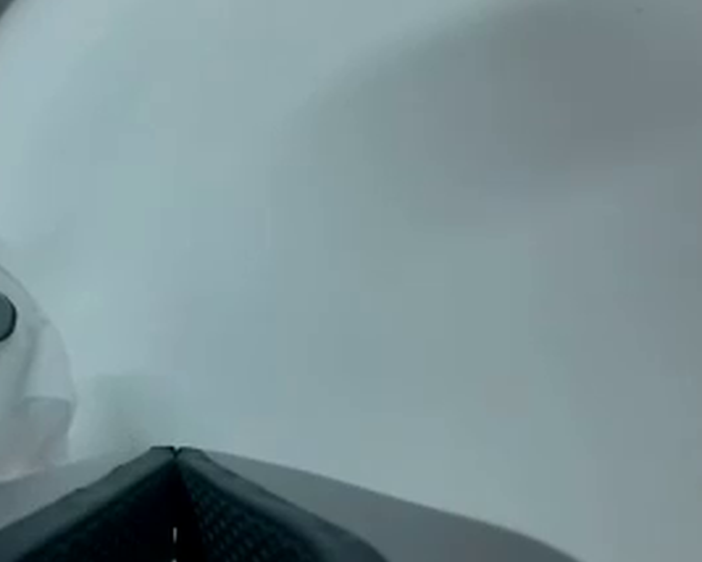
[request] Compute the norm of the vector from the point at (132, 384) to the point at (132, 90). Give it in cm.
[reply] ~25.9 centimetres.
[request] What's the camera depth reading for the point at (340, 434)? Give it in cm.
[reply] ~16.9 centimetres.
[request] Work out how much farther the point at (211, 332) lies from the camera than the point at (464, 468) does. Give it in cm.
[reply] ~5.2 centimetres.
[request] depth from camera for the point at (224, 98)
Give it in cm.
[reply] ~24.1 centimetres.
